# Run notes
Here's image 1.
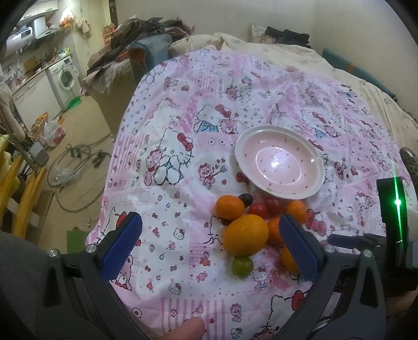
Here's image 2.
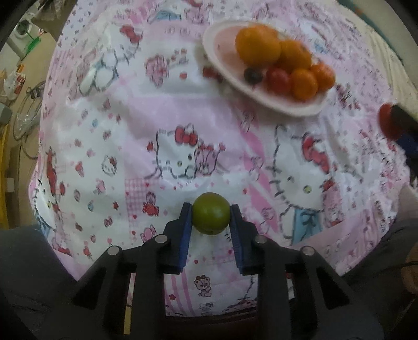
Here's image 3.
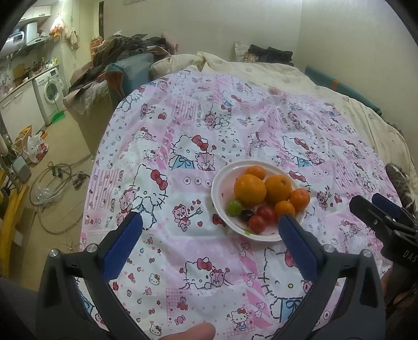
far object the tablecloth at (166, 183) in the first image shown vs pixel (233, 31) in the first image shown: Pixel (233, 31) in the first image shown.
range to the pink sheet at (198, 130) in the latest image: 456 millimeters.
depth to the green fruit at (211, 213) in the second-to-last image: 110 millimeters.
